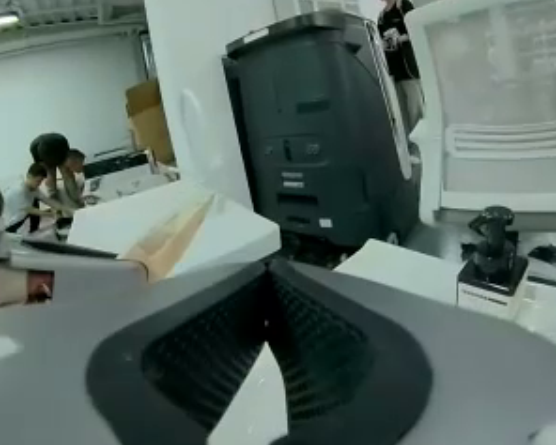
Depth reading at the spot at pixel column 218, row 30?
A) 1.5 m B) 1.0 m
Answer:
B
Depth reading at the spot at pixel column 62, row 111?
A) 4.8 m B) 3.0 m
Answer:
B
Depth reading at the spot at pixel column 233, row 4?
A) 3.4 m B) 6.8 m C) 1.7 m D) 13.4 m
Answer:
C
